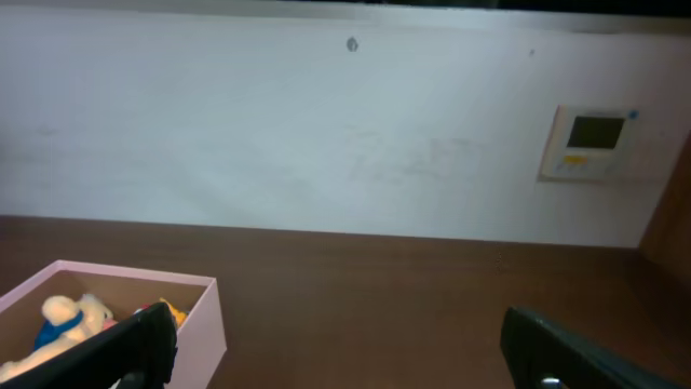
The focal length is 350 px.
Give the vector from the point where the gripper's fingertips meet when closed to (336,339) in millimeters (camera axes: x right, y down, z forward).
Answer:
(-7, 146, 338)

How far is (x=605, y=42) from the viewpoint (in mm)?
517

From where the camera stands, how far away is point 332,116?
583 mm

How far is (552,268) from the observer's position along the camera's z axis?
0.592m

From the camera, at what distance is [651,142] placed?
57.0 cm

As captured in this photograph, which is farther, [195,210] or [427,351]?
[195,210]

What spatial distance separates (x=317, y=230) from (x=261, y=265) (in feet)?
0.464

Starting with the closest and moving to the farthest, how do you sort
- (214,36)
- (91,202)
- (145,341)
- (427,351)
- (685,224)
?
(145,341) → (427,351) → (214,36) → (685,224) → (91,202)

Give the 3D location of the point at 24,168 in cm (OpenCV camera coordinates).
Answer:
(-58.5, -4.6, 63.8)

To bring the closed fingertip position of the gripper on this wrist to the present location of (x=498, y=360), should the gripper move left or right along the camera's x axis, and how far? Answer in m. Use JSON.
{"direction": "right", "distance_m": 0.186}

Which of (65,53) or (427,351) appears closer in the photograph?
(427,351)

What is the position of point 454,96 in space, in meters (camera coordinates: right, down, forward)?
(0.179, -0.155, 0.560)

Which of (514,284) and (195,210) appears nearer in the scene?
(514,284)

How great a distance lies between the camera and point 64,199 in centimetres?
66.1

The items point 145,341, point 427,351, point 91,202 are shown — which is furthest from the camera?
point 91,202

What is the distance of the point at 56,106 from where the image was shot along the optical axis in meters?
0.592

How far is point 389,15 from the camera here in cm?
51.5

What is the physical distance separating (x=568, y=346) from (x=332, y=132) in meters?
0.545

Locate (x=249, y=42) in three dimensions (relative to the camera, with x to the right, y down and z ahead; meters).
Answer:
(-0.144, -0.234, 0.542)

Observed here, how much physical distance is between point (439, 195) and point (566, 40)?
30.3cm

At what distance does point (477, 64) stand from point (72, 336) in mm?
617

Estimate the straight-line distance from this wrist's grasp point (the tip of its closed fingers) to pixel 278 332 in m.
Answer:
0.380

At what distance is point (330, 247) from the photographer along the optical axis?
62.2 centimetres

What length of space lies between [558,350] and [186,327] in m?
0.317

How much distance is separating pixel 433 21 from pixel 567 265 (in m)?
0.467

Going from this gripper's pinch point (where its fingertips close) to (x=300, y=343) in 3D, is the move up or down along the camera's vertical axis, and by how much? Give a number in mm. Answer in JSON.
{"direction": "down", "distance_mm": 148}

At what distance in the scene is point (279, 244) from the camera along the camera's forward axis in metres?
0.622
